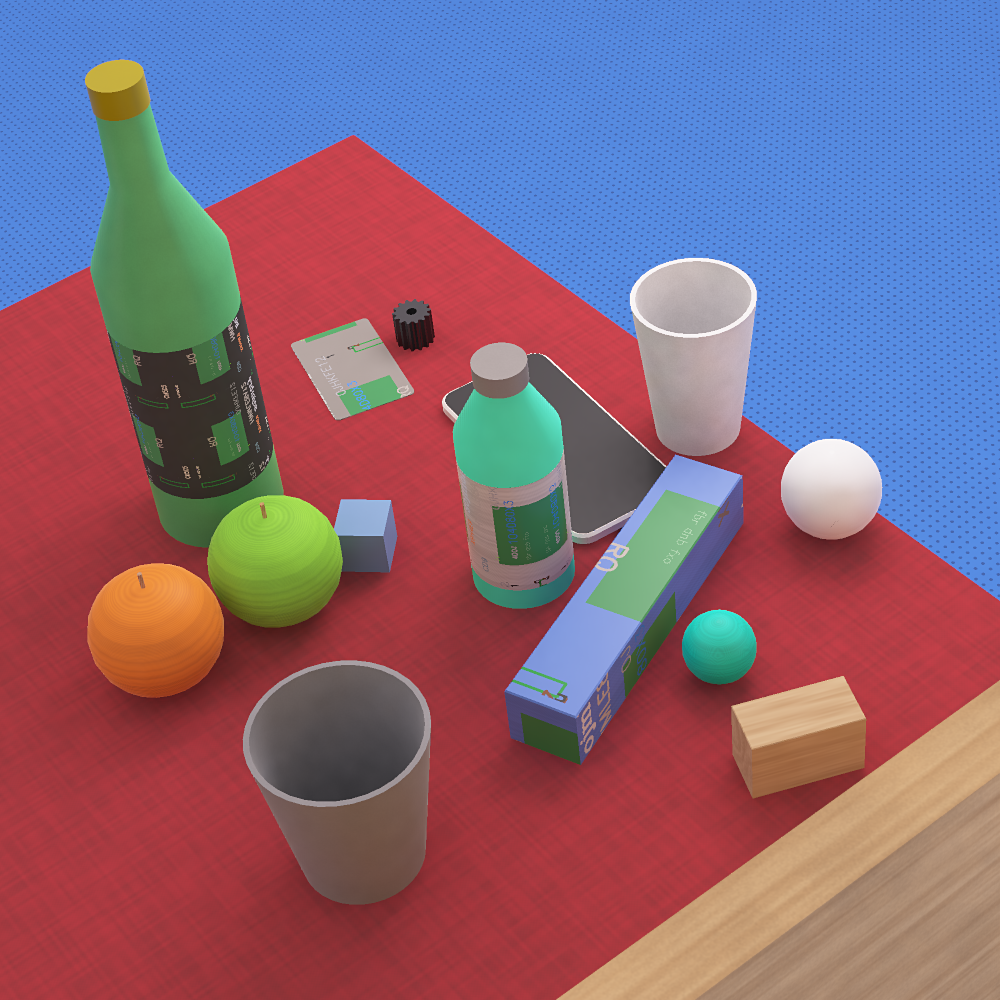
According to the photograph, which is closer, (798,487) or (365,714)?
(365,714)

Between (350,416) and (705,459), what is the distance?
0.23m

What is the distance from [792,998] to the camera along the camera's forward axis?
1.661 feet

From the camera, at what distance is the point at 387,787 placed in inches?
39.74

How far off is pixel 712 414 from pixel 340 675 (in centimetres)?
31.4

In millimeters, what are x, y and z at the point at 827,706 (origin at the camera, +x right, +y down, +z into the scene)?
(166, 104, 1094)

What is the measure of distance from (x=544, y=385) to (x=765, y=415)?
944 mm

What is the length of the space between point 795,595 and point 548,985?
0.28 metres

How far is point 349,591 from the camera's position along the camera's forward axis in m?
1.24

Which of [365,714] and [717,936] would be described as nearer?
[717,936]

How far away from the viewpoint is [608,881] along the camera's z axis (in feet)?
3.53

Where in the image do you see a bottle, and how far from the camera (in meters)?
(175,324), 1.160 meters

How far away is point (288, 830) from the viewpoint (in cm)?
104.2

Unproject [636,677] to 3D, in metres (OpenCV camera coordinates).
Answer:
(0.074, 0.096, 1.166)

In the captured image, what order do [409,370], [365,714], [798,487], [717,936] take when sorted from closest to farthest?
[717,936]
[365,714]
[798,487]
[409,370]

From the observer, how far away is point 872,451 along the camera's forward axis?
2.20 m

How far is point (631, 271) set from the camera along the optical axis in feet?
8.02

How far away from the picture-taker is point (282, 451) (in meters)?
1.33
